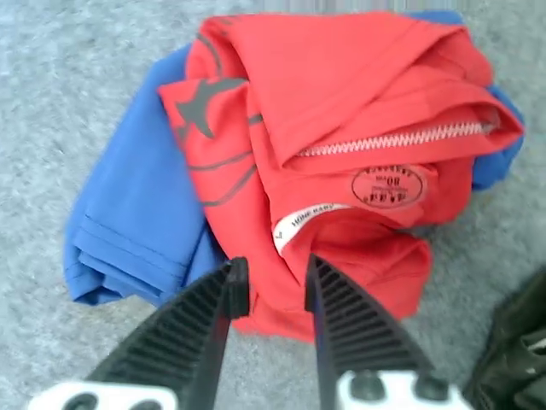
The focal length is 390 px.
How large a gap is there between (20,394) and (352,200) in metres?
0.212

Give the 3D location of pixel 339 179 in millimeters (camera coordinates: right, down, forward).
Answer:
(34, -10, 175)

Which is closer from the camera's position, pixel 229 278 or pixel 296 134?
pixel 229 278

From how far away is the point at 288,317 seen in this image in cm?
20.5

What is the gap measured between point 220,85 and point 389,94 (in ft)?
0.243

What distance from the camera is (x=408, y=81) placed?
0.166 m

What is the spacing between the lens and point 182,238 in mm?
194

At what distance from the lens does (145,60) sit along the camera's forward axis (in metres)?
0.203

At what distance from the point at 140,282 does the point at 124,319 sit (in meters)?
0.040

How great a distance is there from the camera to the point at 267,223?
0.606ft

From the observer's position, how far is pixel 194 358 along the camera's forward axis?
9.0 cm

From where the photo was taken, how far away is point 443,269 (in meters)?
0.229

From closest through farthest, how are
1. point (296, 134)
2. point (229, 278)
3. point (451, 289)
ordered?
point (229, 278) → point (296, 134) → point (451, 289)

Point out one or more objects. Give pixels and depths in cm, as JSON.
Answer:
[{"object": "blue shirt", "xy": [129, 222], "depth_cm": 18.8}, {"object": "red shirt", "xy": [341, 154], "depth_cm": 17.3}]

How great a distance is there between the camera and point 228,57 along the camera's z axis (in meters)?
0.180

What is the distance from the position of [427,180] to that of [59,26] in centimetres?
19.9

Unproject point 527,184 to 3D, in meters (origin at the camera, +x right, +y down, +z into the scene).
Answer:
(0.147, -0.011, 0.219)
